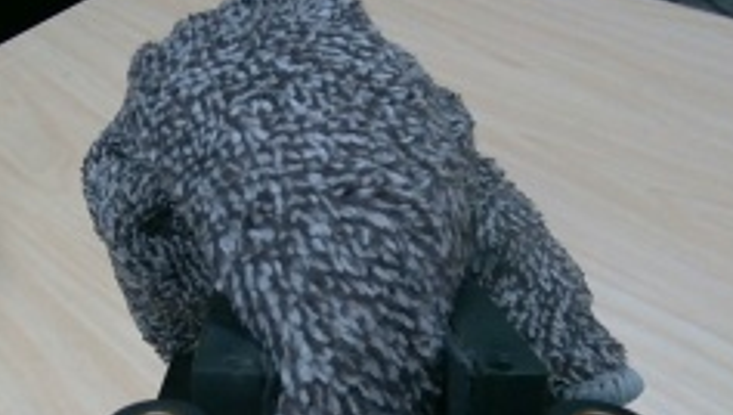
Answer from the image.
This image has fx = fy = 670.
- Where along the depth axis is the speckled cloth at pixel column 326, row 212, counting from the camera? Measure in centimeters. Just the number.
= 8.1
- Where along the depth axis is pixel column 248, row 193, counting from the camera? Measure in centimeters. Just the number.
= 8.2
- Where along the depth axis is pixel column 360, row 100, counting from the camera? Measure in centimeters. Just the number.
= 9.2
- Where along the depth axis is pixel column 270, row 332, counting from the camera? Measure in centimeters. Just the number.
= 7.5
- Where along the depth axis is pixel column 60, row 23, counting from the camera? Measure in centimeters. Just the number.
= 53.3
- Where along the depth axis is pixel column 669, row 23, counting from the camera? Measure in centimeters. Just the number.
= 46.4
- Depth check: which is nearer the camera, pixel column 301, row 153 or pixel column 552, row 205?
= pixel column 301, row 153
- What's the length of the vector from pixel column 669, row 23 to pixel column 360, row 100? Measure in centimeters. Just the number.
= 43.0
